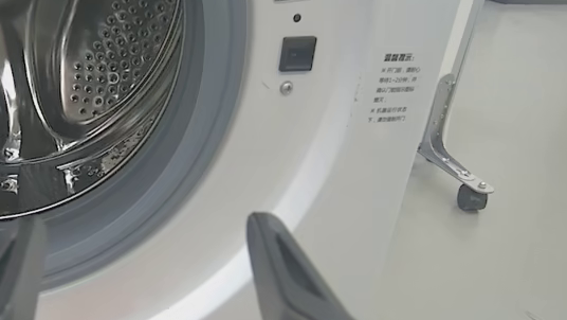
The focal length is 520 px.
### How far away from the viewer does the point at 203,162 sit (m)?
About 0.301 m

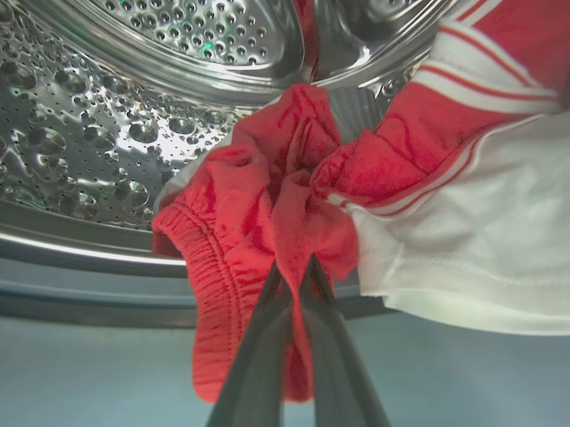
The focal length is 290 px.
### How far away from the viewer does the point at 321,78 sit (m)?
About 0.322 m

